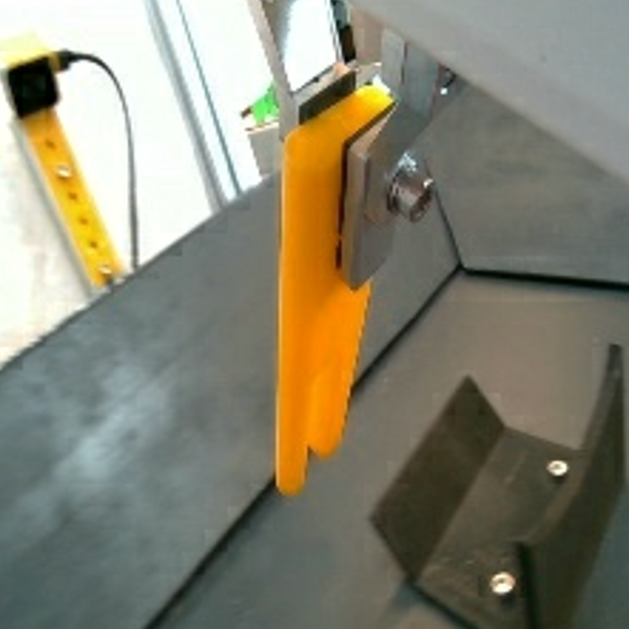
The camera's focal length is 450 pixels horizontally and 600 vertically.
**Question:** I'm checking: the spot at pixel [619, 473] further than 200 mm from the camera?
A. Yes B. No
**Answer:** A.

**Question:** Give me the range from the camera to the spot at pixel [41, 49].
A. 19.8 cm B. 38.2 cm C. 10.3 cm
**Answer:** B.

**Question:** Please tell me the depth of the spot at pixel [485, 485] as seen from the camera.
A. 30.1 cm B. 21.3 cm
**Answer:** A.

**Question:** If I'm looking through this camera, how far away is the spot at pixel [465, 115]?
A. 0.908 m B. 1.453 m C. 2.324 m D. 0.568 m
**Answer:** D.

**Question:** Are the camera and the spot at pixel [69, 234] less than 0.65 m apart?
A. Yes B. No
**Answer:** A.

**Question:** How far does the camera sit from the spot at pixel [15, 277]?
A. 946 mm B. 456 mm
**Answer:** B.

